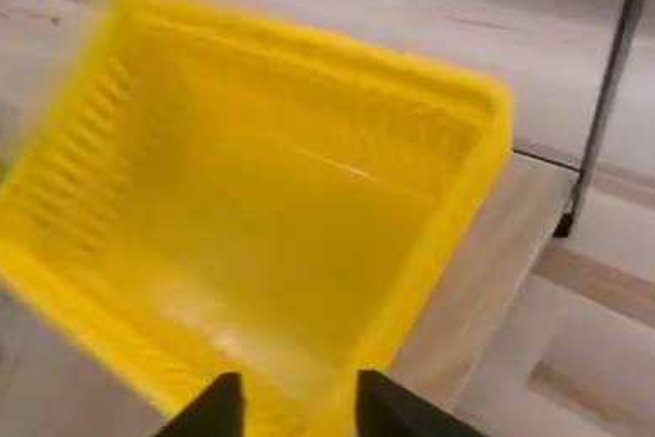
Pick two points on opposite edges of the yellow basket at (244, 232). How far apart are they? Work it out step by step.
True size: about 11.9 cm
Opposite edges: (119, 375), (317, 30)
Apparent size = sqrt((317 - 119)^2 + (375 - 30)^2) = 398 px
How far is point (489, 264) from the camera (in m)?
0.198
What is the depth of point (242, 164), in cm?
23.4
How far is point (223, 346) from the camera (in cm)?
22.3
